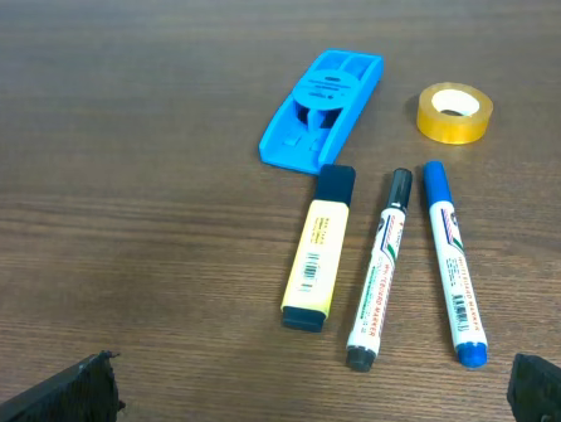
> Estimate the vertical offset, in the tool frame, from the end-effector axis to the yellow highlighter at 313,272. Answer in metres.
down 0.046 m
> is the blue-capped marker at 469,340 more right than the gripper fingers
yes
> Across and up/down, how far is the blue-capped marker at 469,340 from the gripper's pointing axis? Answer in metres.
right 0.075 m and down 0.064 m
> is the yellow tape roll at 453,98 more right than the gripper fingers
yes
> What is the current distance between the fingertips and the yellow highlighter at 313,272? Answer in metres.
0.131 m
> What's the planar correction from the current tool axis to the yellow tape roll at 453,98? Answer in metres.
right 0.107 m and up 0.028 m
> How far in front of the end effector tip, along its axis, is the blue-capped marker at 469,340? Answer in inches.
3.4 in
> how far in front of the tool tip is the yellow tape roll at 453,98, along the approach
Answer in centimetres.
26.7 cm
